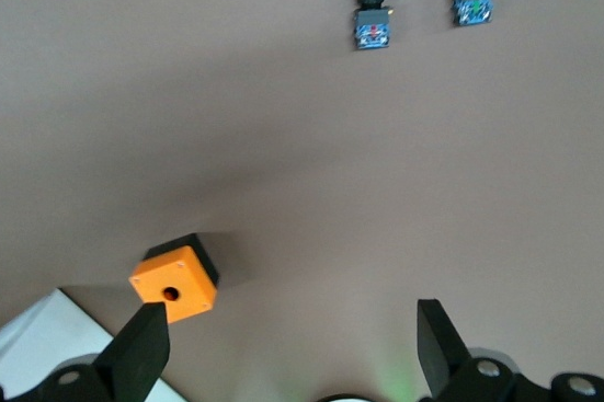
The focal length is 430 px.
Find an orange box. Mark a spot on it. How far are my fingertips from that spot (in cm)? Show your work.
Where the fingertips would meet: pixel (292, 308), depth ~ 16.4 cm
Orange box: pixel (175, 275), depth ~ 49.8 cm
Forward = object depth - fingertip depth = 49.8 - 16.4 = 33.4 cm
Right of the fingertips ~ -15.9 cm
Down from the fingertips ~ 8.3 cm
Distance = sqrt(forward**2 + right**2 + down**2) = sqrt(33.4**2 + (-15.9)**2 + 8.3**2) = 37.9 cm
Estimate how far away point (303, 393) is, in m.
0.654
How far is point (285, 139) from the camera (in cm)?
50.8
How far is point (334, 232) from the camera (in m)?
0.555
